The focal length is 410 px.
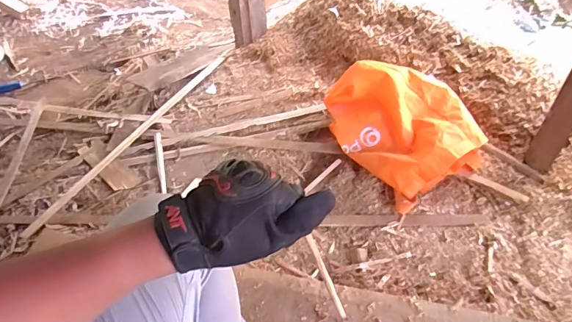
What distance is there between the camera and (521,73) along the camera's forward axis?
0.942 m

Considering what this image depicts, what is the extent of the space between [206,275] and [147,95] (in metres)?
0.700

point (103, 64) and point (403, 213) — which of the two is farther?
point (103, 64)

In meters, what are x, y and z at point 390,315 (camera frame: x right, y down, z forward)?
(0.169, 0.249, 0.666)

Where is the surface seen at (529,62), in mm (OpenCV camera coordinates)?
(554, -224, 948)

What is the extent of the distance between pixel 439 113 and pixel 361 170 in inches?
8.31

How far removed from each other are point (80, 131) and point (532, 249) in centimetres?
108.3

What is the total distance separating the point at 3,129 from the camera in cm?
111.6

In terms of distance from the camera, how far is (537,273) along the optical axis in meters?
0.769

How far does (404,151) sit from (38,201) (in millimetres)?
826

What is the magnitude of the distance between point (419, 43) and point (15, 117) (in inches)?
43.82

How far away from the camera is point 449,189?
897 millimetres

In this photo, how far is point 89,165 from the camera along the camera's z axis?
0.980 metres

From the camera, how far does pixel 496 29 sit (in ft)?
7.244

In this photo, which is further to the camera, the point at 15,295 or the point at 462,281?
the point at 462,281

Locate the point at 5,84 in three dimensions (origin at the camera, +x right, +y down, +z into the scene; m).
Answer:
(-0.872, -0.239, 1.263)

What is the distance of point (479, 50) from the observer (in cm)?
98.4

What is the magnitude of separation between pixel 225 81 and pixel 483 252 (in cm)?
78.2

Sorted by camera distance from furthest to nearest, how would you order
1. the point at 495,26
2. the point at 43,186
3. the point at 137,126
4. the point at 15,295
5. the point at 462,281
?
1. the point at 495,26
2. the point at 137,126
3. the point at 43,186
4. the point at 462,281
5. the point at 15,295

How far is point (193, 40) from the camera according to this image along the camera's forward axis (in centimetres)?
137.1

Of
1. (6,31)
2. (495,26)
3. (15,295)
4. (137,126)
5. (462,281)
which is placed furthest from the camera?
(495,26)

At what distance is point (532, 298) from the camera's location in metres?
0.731

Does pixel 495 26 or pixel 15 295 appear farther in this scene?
pixel 495 26
